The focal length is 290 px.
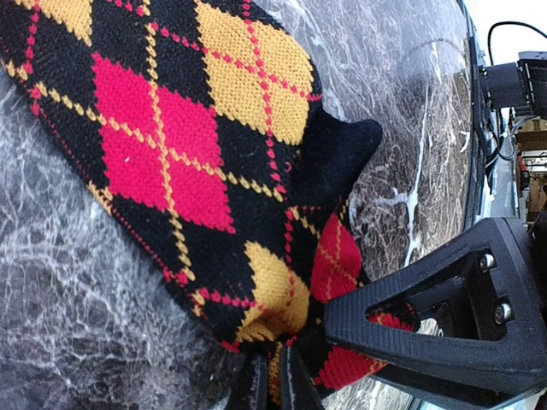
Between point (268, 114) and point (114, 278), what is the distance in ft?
0.21

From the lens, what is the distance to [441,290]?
0.11 metres

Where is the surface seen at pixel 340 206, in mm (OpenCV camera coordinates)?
(27, 0, 103)

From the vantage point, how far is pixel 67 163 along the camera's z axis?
61mm

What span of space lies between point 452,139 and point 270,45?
0.22 metres

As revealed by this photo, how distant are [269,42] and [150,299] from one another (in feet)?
0.27

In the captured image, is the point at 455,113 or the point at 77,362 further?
the point at 455,113

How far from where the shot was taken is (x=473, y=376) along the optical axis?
6.6cm

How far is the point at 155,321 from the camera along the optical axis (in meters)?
0.07

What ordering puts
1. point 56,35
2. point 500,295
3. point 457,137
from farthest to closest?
point 457,137, point 500,295, point 56,35

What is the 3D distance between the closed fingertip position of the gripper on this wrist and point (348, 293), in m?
0.04

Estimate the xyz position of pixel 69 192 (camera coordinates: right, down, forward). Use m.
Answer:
(-0.048, -0.003, 0.061)

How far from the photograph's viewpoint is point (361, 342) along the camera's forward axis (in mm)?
87

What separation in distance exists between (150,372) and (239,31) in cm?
10.4

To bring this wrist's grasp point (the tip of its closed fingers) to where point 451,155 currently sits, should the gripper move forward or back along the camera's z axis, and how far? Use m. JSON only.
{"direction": "forward", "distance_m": 0.126}

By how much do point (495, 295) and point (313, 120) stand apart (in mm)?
91

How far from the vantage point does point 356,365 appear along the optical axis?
0.09 m

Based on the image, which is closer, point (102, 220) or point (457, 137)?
point (102, 220)

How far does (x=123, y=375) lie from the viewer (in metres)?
0.07

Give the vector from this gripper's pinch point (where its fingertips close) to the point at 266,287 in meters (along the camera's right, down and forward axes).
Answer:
(-0.002, -0.030, -0.009)

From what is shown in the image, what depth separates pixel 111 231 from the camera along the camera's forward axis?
0.07 metres

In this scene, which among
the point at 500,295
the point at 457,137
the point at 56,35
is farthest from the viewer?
the point at 457,137

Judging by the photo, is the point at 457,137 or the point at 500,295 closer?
the point at 500,295

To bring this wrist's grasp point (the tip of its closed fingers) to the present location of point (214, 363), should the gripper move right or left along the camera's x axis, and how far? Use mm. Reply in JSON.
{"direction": "left", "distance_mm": 19}

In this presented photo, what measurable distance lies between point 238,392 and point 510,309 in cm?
9.2

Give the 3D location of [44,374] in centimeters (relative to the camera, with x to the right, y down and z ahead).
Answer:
(-6.0, 4.5, 5.4)

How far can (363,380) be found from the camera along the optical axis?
0.14 metres
